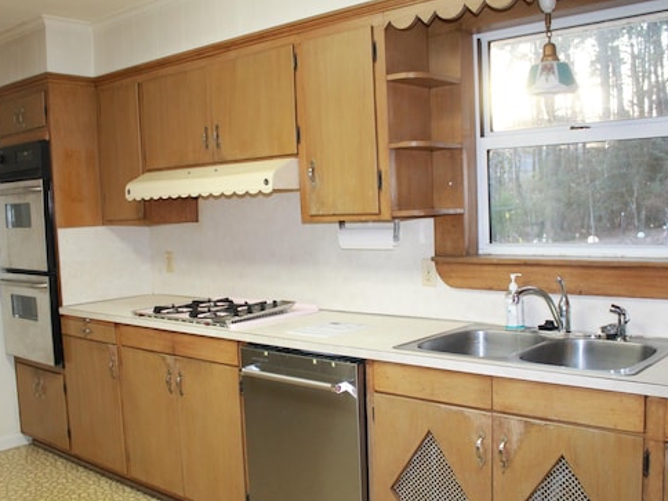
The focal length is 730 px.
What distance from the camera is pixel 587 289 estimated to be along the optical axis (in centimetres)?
266

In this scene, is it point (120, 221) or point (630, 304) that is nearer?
point (630, 304)

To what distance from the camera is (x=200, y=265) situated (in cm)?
418

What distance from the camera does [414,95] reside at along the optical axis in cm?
298

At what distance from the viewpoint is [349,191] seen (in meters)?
2.98

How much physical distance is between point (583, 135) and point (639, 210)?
36 cm

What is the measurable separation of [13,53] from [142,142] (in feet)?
3.49

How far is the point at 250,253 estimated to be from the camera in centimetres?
389

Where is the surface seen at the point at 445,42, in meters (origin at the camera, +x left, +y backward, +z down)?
(-0.46, -3.03, -0.86)

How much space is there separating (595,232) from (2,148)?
3.39m

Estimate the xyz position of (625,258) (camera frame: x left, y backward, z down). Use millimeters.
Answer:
(-1081, -2689, 31)

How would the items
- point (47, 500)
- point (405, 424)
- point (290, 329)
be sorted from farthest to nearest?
point (47, 500)
point (290, 329)
point (405, 424)

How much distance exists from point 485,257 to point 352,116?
0.79 metres

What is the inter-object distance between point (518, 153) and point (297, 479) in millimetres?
1586

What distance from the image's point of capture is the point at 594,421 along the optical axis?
81.8 inches

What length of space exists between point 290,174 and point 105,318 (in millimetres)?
1338

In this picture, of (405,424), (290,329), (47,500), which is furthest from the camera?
(47,500)

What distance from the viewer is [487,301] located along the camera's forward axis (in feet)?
9.69

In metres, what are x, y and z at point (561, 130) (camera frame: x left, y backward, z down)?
(-0.89, -2.85, -0.47)

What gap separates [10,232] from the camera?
14.1 feet

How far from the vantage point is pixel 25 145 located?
13.5 ft

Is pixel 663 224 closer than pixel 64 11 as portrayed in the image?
Yes

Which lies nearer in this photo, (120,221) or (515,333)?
(515,333)
